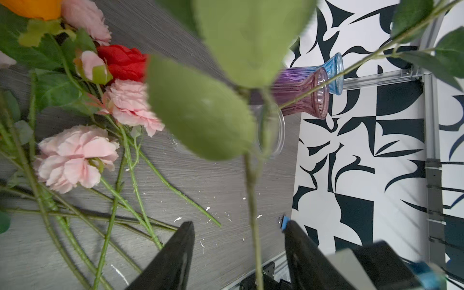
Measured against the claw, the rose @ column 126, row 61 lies left.
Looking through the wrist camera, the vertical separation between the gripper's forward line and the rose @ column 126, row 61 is 77 millimeters up.
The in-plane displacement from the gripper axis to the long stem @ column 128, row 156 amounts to 155 millimeters to the left and 38 millimeters down.
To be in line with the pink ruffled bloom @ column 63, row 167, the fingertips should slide 184 millimeters to the left.
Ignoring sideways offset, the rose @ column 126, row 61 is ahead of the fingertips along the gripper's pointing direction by 164 millimeters.
